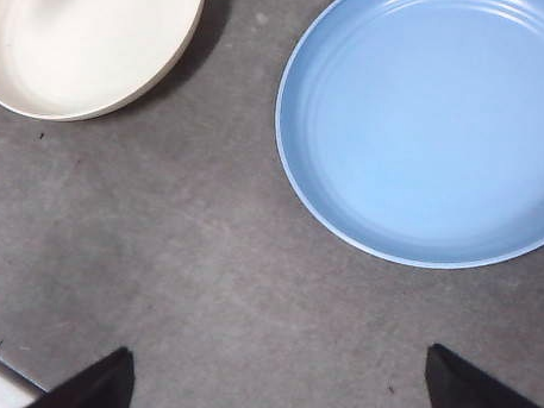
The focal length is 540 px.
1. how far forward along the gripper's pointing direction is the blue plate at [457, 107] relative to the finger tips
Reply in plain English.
In the gripper's forward direction, the gap from the tips to the blue plate at [457, 107] measures 9.4 inches.
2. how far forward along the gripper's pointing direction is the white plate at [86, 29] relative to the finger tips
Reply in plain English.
In the gripper's forward direction, the gap from the tips to the white plate at [86, 29] measures 14.0 inches.
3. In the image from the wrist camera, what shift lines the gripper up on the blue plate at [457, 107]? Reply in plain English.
To line the gripper up with the blue plate at [457, 107], it should move 4.4 inches right and 1.0 inches up.
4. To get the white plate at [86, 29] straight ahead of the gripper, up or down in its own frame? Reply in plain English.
To aim directly at the white plate at [86, 29], the end effector must shift, in its own frame, up.
